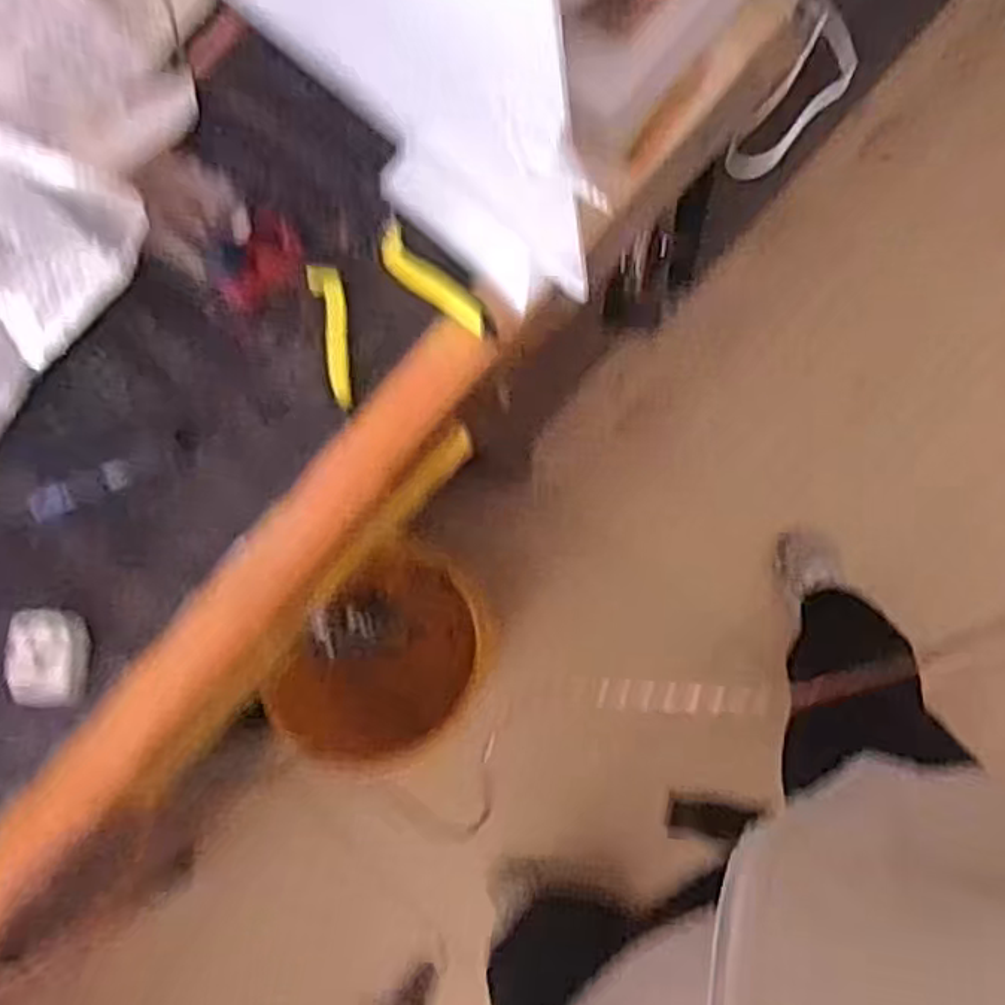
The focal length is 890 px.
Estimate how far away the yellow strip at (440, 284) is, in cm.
61.2
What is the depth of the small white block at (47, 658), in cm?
57.5
